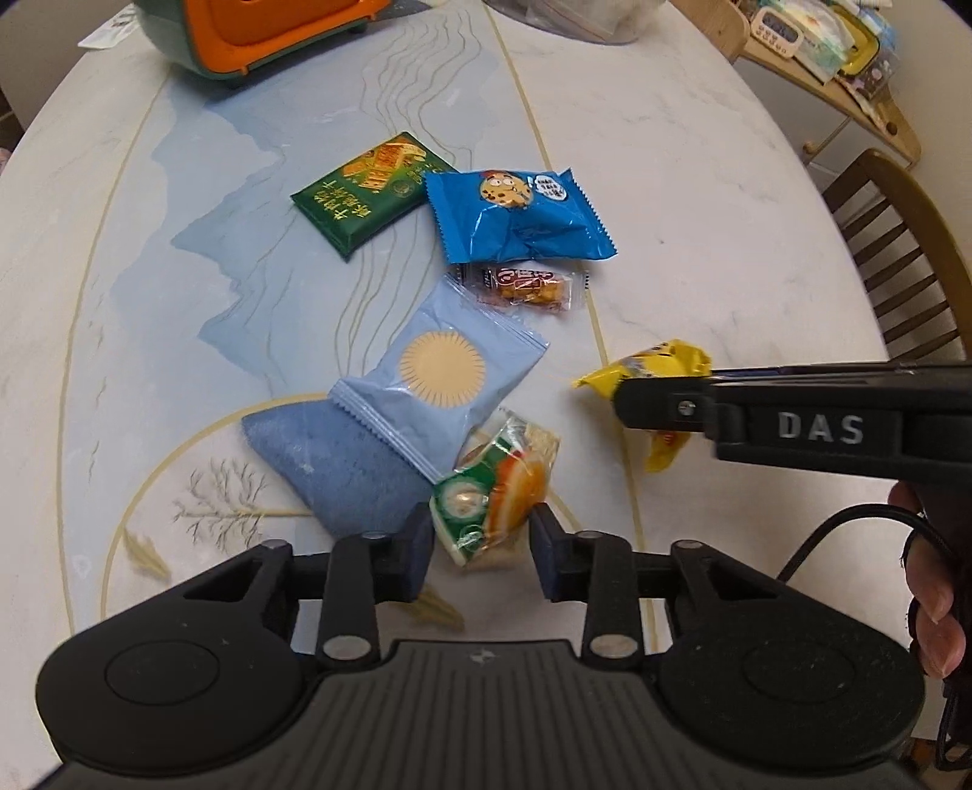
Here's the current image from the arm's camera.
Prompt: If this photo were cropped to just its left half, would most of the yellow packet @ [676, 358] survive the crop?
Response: no

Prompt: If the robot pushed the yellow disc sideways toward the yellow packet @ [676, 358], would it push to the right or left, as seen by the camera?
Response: right

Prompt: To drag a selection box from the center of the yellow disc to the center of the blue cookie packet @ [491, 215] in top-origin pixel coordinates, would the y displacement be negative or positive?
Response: negative

